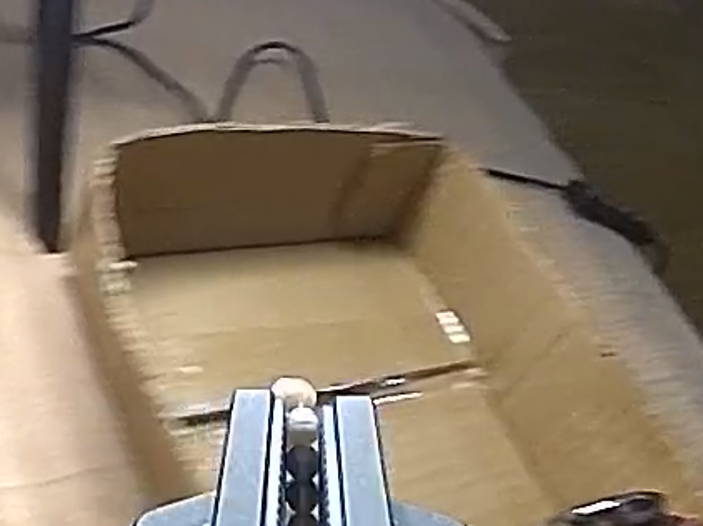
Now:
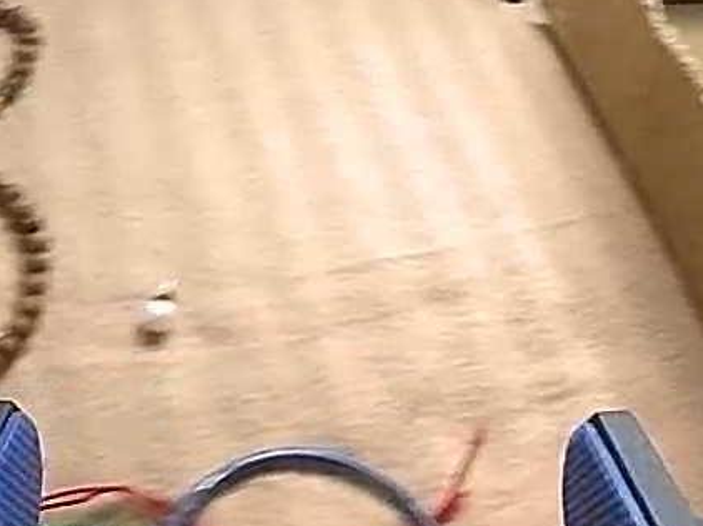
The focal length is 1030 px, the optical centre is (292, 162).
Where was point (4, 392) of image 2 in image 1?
out of view
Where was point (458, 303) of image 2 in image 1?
out of view
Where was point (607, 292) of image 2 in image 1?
out of view
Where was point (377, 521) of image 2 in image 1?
out of view
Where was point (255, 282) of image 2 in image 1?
out of view
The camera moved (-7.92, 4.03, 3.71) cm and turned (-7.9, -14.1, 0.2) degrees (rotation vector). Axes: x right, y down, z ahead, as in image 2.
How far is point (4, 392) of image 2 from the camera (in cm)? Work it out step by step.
In image 1: out of view, so can't triangulate
Depth by eye ≈ 24.3 cm
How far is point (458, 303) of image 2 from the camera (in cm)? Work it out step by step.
In image 1: out of view, so can't triangulate
Depth by eye ≈ 28.4 cm
